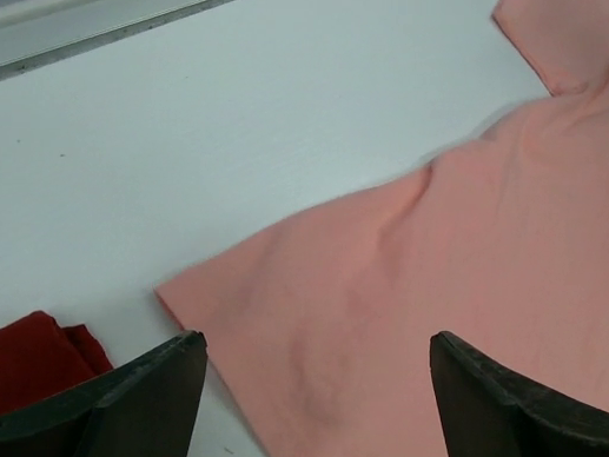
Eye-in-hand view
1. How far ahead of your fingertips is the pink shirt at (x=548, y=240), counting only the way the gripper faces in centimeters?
Approx. 18.8 centimetres.
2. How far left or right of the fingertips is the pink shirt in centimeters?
It comes to 18.4 centimetres to the right.
